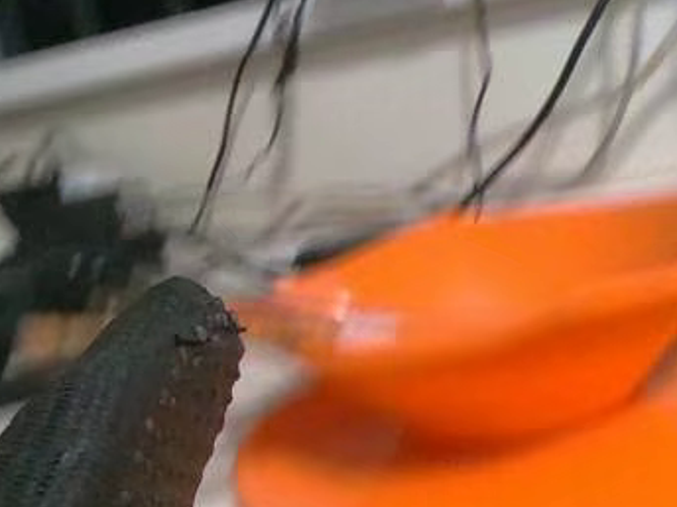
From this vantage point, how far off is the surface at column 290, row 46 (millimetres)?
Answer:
Roughly 634 millimetres.
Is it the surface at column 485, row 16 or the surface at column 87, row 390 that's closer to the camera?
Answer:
The surface at column 87, row 390 is closer to the camera.
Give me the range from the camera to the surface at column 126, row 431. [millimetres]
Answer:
That's 73 millimetres.
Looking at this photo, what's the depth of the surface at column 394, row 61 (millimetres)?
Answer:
About 676 millimetres.
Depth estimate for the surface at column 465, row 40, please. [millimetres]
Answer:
Depth: 651 millimetres.
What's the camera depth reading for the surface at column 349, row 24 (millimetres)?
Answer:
It's 663 millimetres away.
